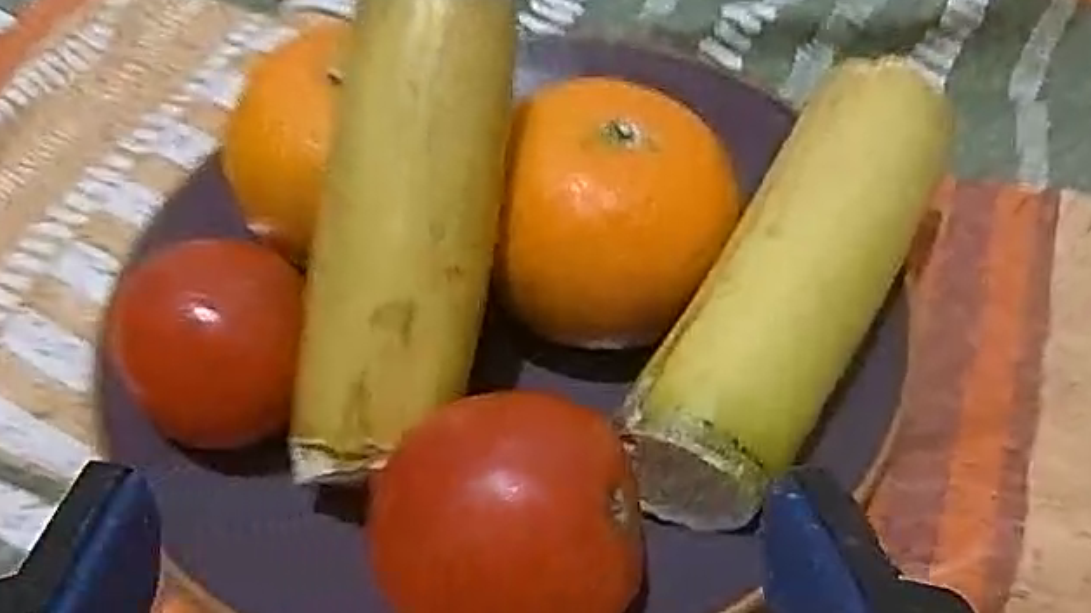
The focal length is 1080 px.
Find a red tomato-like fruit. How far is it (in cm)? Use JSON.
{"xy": [508, 500], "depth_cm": 17.1}
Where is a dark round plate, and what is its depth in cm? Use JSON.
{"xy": [277, 556], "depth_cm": 21.7}
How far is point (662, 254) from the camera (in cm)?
22.3
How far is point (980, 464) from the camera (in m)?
0.20
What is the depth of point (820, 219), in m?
0.21
